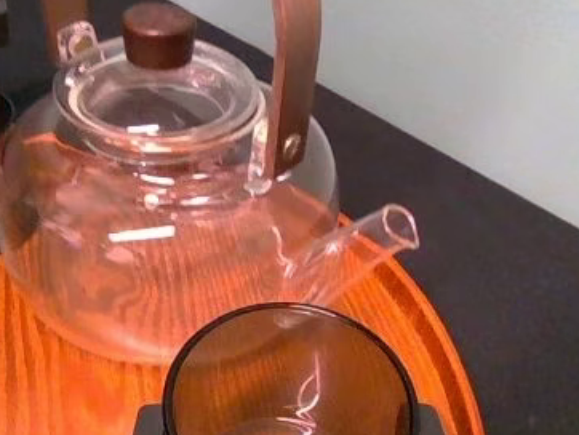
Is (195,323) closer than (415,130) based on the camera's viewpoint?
Yes

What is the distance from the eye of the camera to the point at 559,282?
0.33 meters

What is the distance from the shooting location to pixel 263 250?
233mm

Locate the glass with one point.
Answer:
[291, 410]

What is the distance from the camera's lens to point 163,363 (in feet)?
0.81

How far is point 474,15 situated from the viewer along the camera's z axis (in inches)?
14.88

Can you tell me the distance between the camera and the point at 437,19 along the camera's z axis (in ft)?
1.30

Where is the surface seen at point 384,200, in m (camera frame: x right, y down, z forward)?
(0.055, -0.010, 0.372)

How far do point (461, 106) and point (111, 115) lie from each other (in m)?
0.25

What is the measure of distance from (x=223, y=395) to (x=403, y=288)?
0.13m

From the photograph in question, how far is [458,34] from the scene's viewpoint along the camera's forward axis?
1.281 feet

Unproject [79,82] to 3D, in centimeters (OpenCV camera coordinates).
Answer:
(-8.1, -5.2, 24.1)

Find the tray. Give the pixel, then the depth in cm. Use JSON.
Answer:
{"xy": [7, 389], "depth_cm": 23.9}

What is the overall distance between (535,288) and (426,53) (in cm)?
17.3

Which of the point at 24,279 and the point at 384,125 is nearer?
the point at 24,279

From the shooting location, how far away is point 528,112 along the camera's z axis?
375 mm

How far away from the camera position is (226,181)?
22.6 cm

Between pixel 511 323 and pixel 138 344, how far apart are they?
0.572 feet

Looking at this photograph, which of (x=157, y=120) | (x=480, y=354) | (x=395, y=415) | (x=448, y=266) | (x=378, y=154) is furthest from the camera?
(x=378, y=154)
